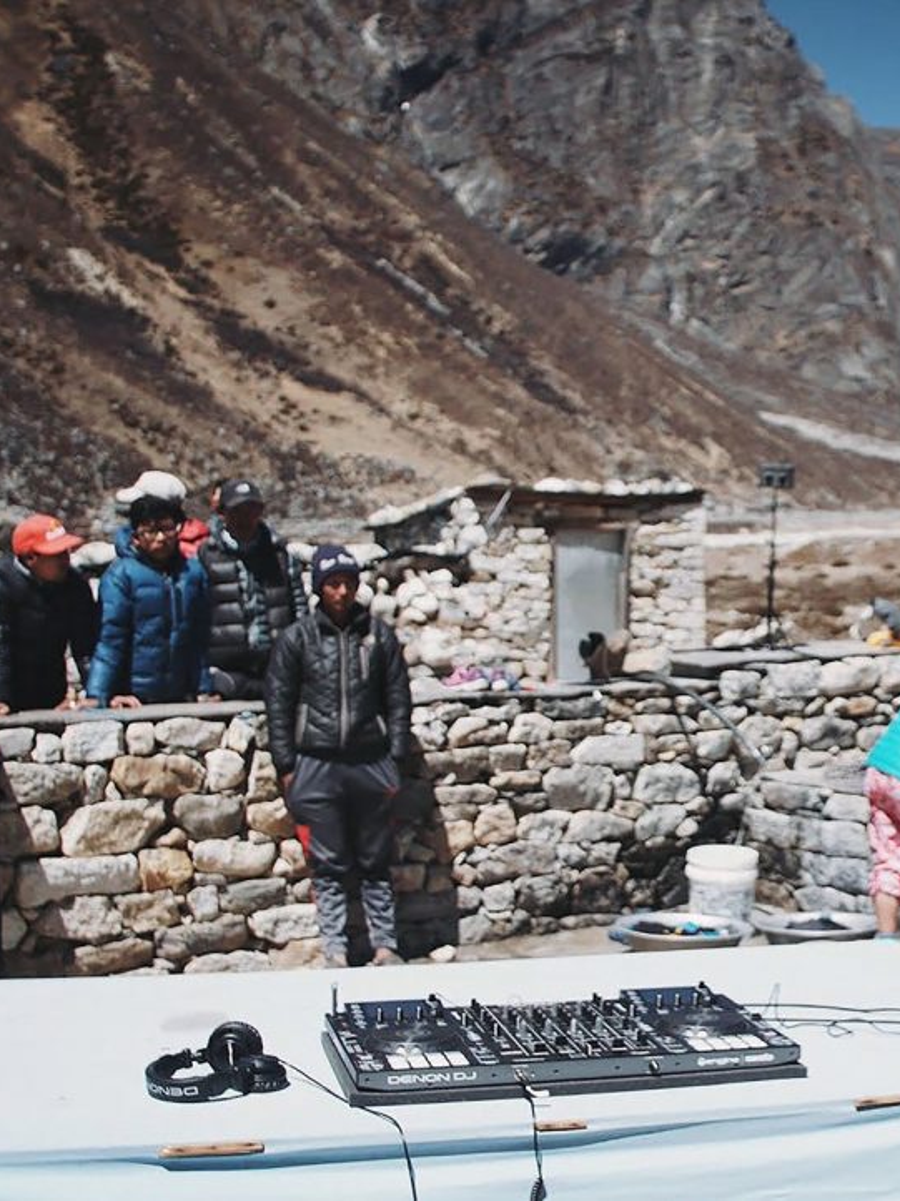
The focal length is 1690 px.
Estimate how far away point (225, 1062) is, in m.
3.693
